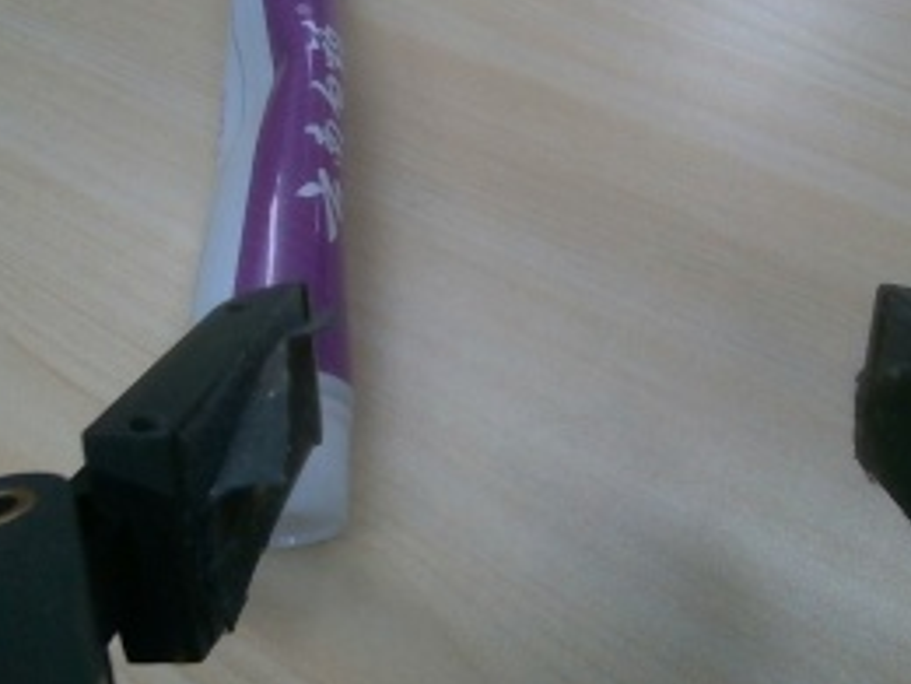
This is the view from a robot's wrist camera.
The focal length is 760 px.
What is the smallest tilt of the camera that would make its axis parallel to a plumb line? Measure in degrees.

27

